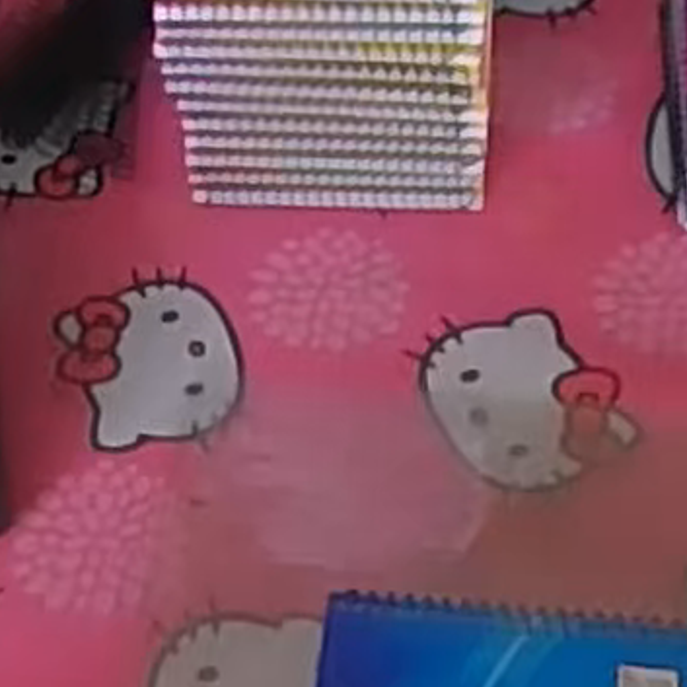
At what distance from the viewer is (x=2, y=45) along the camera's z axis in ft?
2.407

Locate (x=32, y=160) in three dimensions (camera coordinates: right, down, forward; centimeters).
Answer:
(-14.8, -8.7, 70.0)

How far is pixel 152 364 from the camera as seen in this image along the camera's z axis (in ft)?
2.088

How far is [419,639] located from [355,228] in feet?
0.735

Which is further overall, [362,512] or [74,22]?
[74,22]

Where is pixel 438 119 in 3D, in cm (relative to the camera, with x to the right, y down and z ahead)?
(4.0, -9.4, 62.0)

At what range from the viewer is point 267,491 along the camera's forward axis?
0.601m

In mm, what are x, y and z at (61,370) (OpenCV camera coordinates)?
(-120, 11, 635)

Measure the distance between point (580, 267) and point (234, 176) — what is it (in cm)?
16.0

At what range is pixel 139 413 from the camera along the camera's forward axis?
0.623 meters

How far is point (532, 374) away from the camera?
24.52 inches

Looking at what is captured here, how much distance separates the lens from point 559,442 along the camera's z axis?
1.994 feet

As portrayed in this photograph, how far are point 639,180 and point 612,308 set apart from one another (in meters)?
0.073

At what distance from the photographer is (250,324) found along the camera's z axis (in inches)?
25.39

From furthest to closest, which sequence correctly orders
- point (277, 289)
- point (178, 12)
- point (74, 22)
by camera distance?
point (74, 22), point (277, 289), point (178, 12)

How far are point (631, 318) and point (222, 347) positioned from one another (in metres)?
0.175

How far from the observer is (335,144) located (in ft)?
2.108

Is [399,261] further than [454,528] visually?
Yes

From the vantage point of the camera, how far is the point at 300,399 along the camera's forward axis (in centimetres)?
62.3

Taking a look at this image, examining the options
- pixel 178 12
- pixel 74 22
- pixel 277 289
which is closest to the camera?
pixel 178 12

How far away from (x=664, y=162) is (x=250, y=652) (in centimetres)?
28.9

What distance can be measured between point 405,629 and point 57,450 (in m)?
0.184
